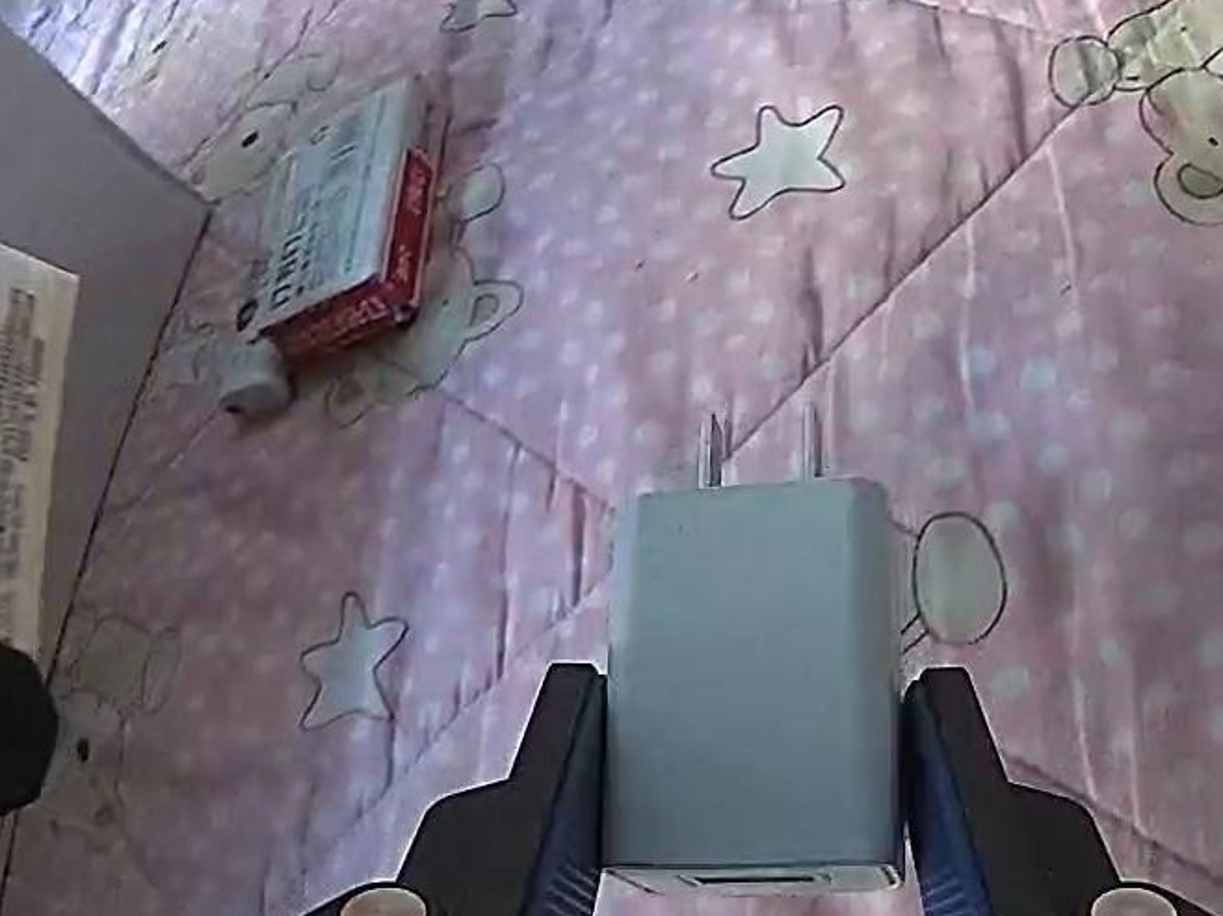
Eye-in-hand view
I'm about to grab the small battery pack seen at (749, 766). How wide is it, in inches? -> ~1.2 inches.
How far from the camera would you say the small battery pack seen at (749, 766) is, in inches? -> ~4.3 inches.
